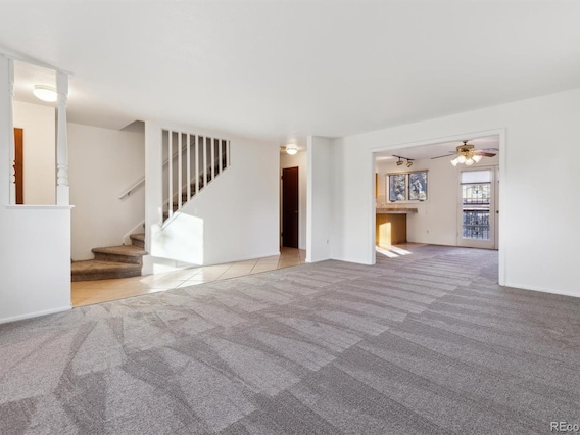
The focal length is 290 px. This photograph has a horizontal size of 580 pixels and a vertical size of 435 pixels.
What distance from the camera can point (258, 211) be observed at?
21.0 feet

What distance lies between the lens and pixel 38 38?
249cm

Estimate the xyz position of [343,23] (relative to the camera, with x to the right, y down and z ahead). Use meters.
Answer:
(0.41, -1.48, 2.24)

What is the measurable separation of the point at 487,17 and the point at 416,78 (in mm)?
1030

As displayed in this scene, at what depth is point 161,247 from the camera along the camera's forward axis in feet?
16.1

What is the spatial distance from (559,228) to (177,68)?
481cm

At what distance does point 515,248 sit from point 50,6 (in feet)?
17.9

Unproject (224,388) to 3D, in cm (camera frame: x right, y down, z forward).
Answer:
(-38, 100, 170)

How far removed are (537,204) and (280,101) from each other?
360 centimetres

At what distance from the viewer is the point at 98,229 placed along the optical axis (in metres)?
5.23

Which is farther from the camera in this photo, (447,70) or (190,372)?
(447,70)

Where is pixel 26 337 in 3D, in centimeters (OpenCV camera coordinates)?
(-219, 99, 242)

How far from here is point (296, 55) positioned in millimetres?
2705

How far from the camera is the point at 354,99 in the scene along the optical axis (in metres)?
3.84

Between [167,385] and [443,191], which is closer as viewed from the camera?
[167,385]

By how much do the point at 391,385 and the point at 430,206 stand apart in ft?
27.2

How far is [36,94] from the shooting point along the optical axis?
3.47 meters

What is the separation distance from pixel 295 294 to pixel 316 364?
1.64 metres

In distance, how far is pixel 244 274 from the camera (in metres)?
4.79

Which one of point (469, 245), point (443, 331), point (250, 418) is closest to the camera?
point (250, 418)

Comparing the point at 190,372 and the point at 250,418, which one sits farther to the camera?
the point at 190,372

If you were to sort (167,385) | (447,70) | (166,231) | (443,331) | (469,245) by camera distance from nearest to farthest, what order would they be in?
(167,385) < (443,331) < (447,70) < (166,231) < (469,245)

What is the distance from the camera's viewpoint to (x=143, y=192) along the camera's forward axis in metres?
5.82
